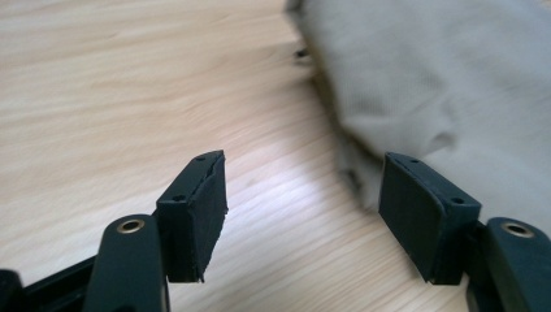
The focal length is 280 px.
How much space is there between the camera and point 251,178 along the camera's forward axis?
0.545ft

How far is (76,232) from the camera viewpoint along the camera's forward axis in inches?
5.43

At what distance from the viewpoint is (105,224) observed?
14.2 centimetres

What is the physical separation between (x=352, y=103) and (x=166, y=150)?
114mm

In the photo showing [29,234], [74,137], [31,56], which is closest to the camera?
[29,234]

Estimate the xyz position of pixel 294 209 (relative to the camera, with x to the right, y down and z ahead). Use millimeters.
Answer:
(10, 30, 157)

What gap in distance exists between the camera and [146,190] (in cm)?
15.5

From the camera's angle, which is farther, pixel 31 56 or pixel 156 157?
pixel 31 56

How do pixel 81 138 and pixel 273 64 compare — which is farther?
pixel 273 64

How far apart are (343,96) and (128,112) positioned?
0.139 metres

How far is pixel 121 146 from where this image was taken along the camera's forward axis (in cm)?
17.0

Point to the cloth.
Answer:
(448,78)

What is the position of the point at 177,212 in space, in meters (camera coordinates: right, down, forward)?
(-0.024, 0.014, 0.069)

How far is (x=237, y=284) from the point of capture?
132 mm

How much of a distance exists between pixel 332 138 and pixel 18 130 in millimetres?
194

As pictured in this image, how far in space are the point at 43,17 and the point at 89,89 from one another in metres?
0.106

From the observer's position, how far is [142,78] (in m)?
0.205

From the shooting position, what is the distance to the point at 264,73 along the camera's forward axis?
0.730ft
